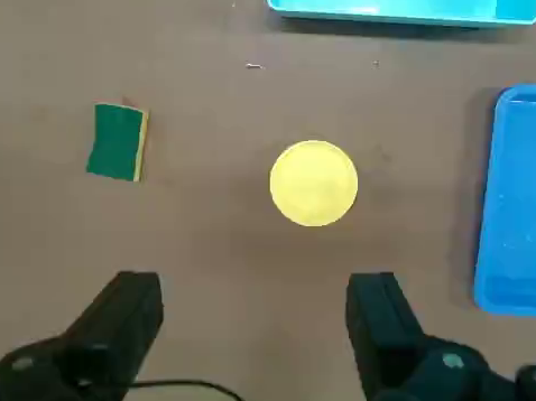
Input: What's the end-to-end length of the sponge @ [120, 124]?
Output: 10.5cm
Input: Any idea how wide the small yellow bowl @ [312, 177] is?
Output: 11.9cm
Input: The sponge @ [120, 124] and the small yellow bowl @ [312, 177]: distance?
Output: 28.4cm
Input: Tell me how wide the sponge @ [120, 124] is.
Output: 7.3cm
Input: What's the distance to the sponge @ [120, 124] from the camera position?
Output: 61.9cm
